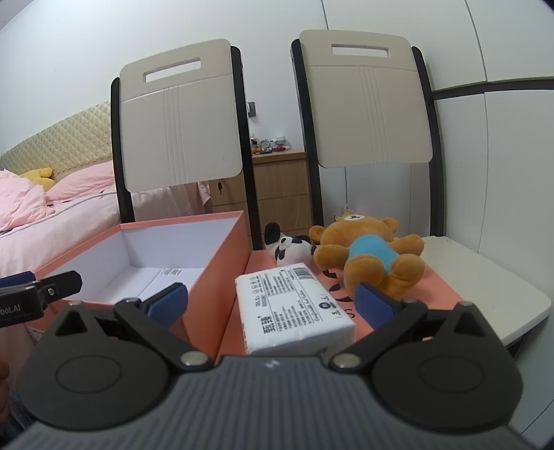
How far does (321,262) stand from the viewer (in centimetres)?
32.2

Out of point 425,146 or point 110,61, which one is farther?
point 110,61

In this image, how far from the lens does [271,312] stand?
21.0 cm

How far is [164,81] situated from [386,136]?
0.522 metres

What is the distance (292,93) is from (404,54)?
0.880 metres

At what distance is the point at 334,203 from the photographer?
1473mm

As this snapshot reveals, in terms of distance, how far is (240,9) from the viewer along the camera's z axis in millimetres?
1108

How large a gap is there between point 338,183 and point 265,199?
23.84 inches

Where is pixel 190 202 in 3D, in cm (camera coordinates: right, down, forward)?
(-34.0, -9.1, 108.5)

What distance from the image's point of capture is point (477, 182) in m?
0.407

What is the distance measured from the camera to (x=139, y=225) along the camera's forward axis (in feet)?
1.701

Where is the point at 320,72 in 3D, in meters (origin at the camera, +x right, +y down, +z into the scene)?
(0.111, -0.327, 0.485)

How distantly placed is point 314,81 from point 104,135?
1.268 meters

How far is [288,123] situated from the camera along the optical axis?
1.323m

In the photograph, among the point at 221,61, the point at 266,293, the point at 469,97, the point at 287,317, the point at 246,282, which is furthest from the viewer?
the point at 221,61

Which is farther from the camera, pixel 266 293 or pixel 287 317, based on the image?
pixel 266 293

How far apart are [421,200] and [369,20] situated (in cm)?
70.1

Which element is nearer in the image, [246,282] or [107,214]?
[246,282]

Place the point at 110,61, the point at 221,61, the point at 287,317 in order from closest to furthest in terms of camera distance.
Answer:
the point at 287,317, the point at 221,61, the point at 110,61

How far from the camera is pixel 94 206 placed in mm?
525

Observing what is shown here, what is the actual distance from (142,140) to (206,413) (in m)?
0.611

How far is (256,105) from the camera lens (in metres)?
1.286

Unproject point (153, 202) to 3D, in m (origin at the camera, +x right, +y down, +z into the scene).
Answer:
(-0.361, -0.065, 0.752)
